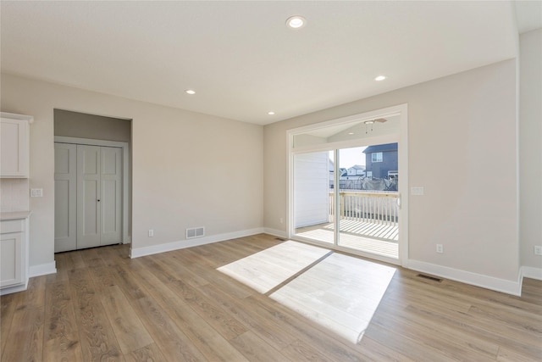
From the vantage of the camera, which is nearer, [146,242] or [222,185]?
[146,242]

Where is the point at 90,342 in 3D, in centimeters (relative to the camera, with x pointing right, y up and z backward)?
(-150, -134, -200)

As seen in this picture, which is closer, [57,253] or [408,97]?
[408,97]

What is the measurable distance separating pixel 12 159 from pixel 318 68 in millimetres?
4024

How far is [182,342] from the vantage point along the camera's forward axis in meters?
2.01

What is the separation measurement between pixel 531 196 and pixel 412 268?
6.00 ft

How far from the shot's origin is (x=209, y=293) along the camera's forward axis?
2873 millimetres

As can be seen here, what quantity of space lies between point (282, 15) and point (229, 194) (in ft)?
13.3

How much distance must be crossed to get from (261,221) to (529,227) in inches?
189

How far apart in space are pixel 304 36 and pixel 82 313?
357cm

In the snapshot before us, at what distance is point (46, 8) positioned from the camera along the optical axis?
6.53ft

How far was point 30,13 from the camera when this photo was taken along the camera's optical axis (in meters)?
2.06

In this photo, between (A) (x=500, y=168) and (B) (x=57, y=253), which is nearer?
(A) (x=500, y=168)

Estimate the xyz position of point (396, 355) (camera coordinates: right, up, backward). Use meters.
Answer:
(0.96, -1.33, -1.83)

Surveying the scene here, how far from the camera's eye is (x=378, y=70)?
3.13 m

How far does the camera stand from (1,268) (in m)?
2.76

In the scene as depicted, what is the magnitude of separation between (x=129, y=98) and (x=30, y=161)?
5.58 ft

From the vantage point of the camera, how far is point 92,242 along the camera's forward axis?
4.89 metres

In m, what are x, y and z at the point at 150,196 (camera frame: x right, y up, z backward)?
(-2.23, -0.28, -4.44)

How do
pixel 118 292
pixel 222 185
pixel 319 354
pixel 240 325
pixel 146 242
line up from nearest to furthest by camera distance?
1. pixel 319 354
2. pixel 240 325
3. pixel 118 292
4. pixel 146 242
5. pixel 222 185

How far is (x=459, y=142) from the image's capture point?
320cm

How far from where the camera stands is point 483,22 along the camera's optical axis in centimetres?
220

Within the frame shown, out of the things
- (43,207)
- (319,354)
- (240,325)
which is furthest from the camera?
(43,207)
